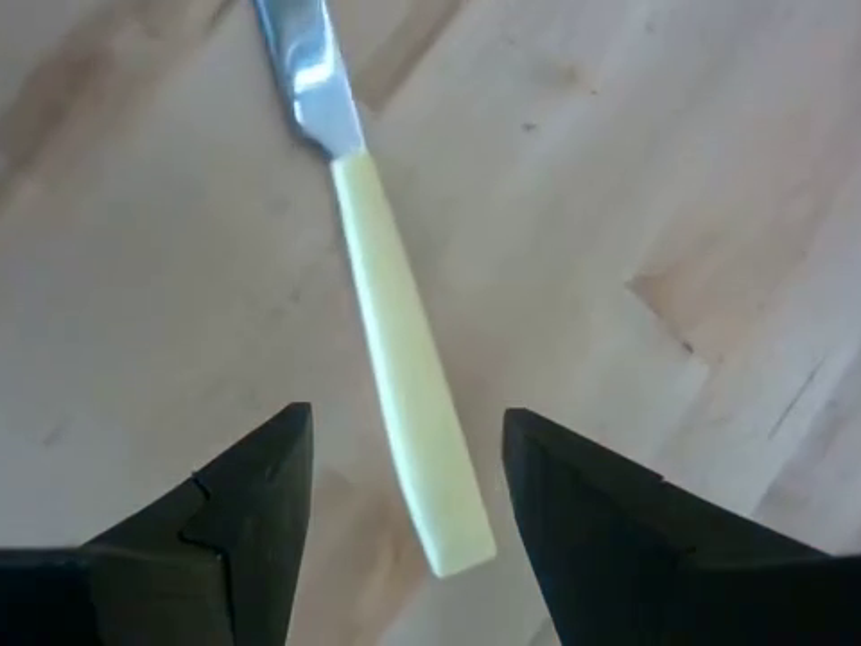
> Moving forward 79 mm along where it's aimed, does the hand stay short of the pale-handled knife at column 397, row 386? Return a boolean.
false
